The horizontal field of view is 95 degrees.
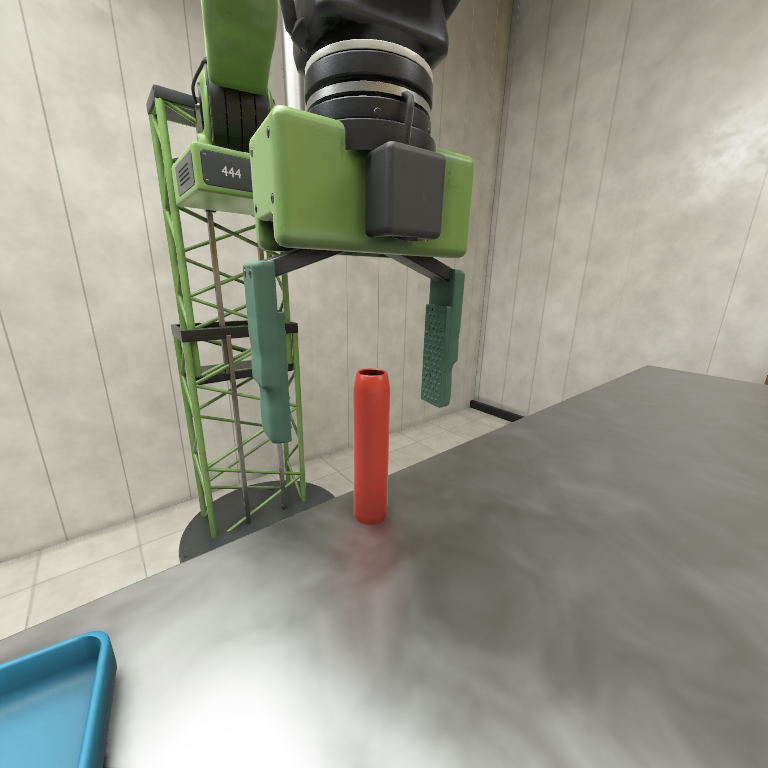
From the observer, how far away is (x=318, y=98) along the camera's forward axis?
0.157 m

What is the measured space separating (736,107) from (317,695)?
248.4cm

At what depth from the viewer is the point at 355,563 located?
20.7cm

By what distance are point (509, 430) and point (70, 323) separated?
152.2 centimetres

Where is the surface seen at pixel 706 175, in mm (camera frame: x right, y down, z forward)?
(1512, -978, 1630)

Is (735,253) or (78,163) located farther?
(735,253)

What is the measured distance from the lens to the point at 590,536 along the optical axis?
0.762ft

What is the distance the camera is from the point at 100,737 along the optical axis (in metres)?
0.117

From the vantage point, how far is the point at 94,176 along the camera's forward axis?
3.858 feet

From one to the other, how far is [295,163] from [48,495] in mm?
1754

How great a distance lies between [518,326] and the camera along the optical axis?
2490 mm

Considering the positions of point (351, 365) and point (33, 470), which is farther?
point (351, 365)

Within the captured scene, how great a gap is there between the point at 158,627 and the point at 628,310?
2387mm

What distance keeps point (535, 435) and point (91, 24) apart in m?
1.756

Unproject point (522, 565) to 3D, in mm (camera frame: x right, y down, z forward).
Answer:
(83, 108, 207)

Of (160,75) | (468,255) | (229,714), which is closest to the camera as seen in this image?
(229,714)

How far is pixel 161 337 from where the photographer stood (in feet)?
4.616

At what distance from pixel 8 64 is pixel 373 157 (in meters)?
1.613

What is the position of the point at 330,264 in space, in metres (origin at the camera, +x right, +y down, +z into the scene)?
(-0.277, -0.618, 1.799)

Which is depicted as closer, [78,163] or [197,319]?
[78,163]

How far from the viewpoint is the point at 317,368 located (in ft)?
6.223

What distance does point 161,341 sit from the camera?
55.52 inches

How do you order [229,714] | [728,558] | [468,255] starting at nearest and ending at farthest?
[229,714], [728,558], [468,255]
